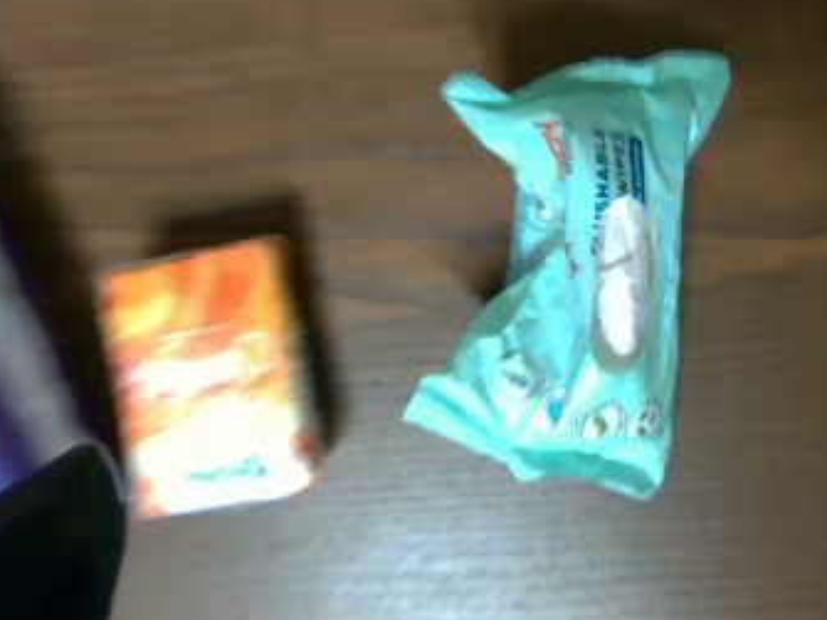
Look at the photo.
[INFO] end effector lateral offset to the orange packet at pixel (x=198, y=310): left 0.08 metres
[INFO] L/R of the teal packet at pixel (x=549, y=398) w.r.t. gripper: right
[INFO] fingertips to the orange packet at pixel (x=198, y=310) along approach axis: 0.12 metres
